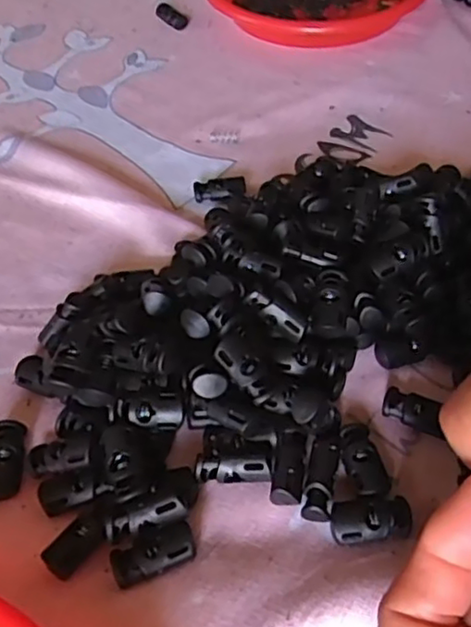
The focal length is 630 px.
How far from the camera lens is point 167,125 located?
38.0 centimetres

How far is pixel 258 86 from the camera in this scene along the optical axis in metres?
0.401

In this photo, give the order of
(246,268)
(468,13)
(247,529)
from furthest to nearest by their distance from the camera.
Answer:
(468,13)
(246,268)
(247,529)

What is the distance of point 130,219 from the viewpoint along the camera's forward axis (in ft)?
1.062

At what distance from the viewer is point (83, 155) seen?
365 millimetres

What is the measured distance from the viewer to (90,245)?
323 millimetres

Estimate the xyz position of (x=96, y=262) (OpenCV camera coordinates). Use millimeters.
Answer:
(-67, -27, 315)

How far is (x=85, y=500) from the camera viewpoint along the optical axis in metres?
0.235

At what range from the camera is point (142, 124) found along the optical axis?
38.5 centimetres

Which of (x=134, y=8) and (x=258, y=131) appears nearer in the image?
(x=258, y=131)

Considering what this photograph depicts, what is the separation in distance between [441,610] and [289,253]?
14.9 cm

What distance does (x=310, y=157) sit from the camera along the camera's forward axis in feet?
1.165

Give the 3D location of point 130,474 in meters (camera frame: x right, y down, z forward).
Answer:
(-0.036, 0.055, 0.228)

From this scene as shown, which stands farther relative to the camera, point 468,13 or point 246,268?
point 468,13

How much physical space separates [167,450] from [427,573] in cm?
11.3

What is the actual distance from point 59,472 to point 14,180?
18.4 cm

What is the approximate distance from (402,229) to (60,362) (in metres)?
0.152

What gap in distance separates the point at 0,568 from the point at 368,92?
321mm

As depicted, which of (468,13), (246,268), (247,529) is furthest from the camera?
(468,13)

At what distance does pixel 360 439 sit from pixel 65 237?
183 mm

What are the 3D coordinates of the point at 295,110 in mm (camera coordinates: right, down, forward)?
(38, -127, 382)

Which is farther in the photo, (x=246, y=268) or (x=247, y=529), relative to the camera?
(x=246, y=268)

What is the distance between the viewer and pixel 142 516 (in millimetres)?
219
